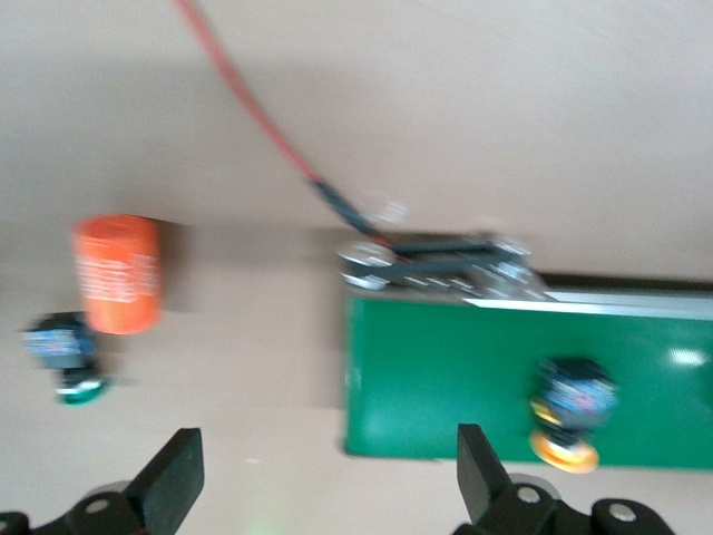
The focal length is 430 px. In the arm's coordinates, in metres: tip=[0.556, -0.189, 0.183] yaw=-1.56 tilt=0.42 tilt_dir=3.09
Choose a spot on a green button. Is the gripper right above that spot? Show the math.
Green button: at (68, 354)
Where the gripper would land: (347, 275)
Error right in the picture ≈ -0.237 m
Error up in the picture ≈ -0.093 m
Picture right, in the arm's axes = (cos(yaw), sin(yaw)) = (cos(-1.56), sin(-1.56)) = (0.011, -1.000)
Picture up, in the arm's axes = (-sin(yaw), cos(yaw)) = (1.000, 0.011)
Move = error right × picture right + error up × picture up = -0.237 × (0.011, -1.000) + (-0.093) × (1.000, 0.011) = (-0.096, 0.236) m
New position = tip + move = (0.556, -0.189) + (-0.096, 0.236) = (0.460, 0.047) m
Length of the move = √((-0.096)² + 0.236²) = 0.255 m
Lined up (within 0.02 m)? 0.255 ≥ 0.02, so no
